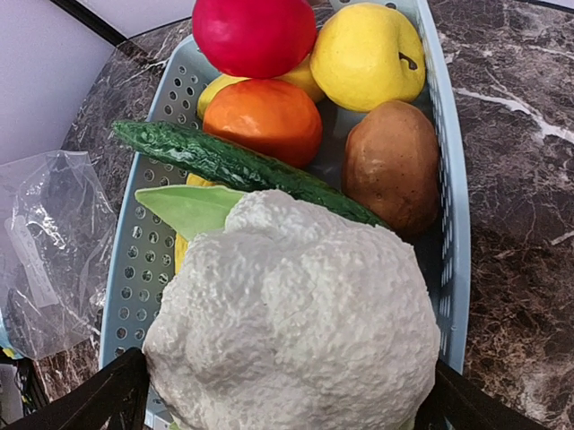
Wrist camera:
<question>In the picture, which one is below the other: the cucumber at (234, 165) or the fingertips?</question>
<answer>The fingertips</answer>
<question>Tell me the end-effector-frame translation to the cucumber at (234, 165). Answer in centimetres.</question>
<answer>2.4 centimetres left, then 4.3 centimetres up, then 9.2 centimetres forward</answer>
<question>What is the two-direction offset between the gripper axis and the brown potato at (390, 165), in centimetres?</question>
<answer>5.3 centimetres right, then 4.9 centimetres up</answer>
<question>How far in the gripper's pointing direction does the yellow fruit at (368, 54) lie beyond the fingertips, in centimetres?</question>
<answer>11.6 centimetres</answer>
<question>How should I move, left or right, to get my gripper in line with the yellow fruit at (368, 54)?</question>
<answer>Right</answer>
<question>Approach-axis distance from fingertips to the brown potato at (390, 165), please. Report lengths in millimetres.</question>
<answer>74 millimetres</answer>
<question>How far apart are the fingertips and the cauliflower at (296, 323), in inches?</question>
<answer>1.4 inches</answer>
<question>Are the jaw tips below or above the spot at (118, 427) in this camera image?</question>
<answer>Above</answer>
